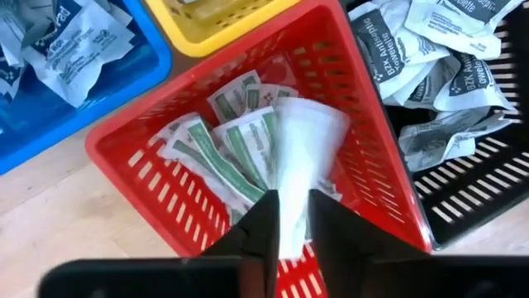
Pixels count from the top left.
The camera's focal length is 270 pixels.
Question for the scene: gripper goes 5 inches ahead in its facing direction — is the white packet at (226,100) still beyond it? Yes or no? no
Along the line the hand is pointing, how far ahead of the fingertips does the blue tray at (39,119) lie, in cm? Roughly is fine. Around 4 centimeters forward.
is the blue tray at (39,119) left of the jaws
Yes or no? yes
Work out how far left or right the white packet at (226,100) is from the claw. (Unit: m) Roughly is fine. That's 0.03 meters left.
